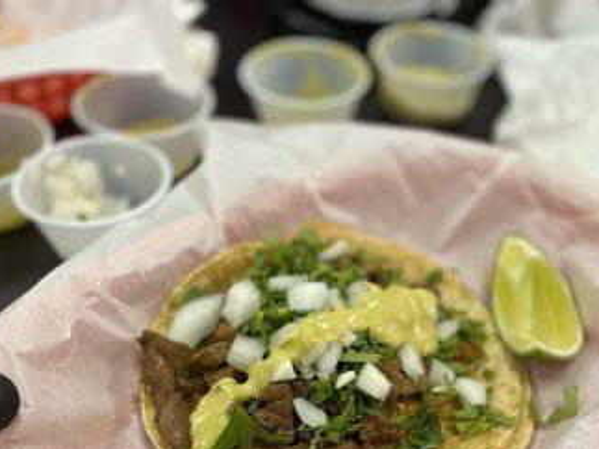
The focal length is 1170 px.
Pick the farther one: the taco near column 327, row 384 or the small plastic sauce cup near column 117, row 177. -> the small plastic sauce cup
Pick the farther one: point column 21, row 440 or the lime wedge. -> the lime wedge
Can you tell how far the chopped meat piece near column 175, row 423 is from the camera? A rough figure will do. Spell it out. -> forty-one centimetres
